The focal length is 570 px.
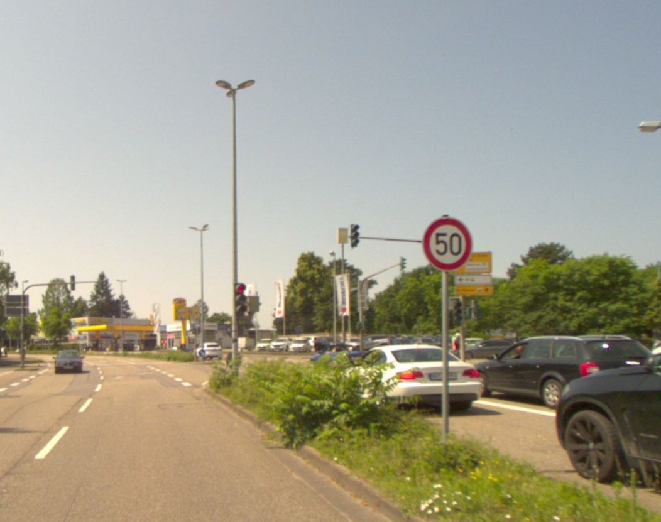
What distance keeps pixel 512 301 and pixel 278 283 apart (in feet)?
71.8

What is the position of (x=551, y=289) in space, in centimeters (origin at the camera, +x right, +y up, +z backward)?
(1993, -320, -6444)

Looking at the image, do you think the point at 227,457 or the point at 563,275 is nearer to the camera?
the point at 227,457

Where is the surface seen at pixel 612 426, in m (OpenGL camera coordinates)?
(2.60, -1.65, -6.48)

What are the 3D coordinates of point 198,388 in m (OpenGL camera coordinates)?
(-4.67, -4.49, -19.96)

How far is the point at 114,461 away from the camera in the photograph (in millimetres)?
7429

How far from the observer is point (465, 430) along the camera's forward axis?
10.8 meters

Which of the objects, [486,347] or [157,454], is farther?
[486,347]

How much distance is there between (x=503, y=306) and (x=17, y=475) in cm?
5696

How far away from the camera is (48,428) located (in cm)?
1025

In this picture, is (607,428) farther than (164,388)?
No

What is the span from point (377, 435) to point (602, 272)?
2193 inches

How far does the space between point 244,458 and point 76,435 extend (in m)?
3.85

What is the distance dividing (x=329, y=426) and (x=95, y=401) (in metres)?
10.2

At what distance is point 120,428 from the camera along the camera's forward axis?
10.4 m

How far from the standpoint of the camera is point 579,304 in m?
58.5

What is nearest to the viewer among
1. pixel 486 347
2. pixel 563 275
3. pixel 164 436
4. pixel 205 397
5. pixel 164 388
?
pixel 164 436

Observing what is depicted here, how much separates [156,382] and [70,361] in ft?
34.4

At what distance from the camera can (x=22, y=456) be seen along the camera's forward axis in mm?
7552

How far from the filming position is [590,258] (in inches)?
2443

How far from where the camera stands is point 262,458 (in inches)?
314

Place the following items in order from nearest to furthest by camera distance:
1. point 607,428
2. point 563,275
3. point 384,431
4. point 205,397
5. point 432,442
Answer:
point 607,428
point 432,442
point 384,431
point 205,397
point 563,275

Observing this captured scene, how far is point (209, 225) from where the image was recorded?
4258cm
